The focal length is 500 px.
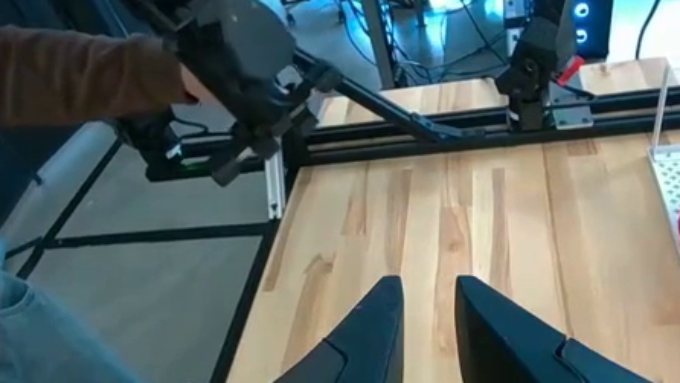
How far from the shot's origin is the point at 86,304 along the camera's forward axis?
196.4cm

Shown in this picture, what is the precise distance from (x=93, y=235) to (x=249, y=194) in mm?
719

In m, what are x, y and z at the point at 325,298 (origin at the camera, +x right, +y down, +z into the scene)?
(-0.016, 0.130, 0.604)

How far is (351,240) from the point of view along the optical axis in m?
0.662

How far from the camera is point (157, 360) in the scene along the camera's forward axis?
165.5cm

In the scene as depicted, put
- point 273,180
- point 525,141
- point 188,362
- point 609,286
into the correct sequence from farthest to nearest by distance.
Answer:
point 188,362 > point 273,180 > point 525,141 > point 609,286

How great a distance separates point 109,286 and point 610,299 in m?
1.936

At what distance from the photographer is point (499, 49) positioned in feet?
7.869

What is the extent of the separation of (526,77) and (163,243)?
1788mm

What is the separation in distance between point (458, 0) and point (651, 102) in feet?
7.809

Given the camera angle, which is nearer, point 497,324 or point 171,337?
point 497,324

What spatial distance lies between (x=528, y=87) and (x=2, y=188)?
8.686ft

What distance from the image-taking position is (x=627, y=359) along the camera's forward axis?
1.443 ft

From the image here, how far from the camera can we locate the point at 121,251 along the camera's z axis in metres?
2.146

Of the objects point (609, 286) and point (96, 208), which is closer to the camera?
point (609, 286)

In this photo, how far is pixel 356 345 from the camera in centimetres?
7.3

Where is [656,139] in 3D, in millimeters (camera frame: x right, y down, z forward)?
(403, -67, 596)

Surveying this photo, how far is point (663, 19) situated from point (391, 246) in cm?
242.5

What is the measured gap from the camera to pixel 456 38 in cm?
258.8

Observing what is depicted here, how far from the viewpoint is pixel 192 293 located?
1839 mm

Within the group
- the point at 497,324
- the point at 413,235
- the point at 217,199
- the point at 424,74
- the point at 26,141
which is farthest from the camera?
the point at 26,141

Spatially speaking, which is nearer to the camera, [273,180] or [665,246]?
[665,246]

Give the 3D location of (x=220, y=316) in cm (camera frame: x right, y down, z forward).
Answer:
(-40.2, 42.7, 171.6)
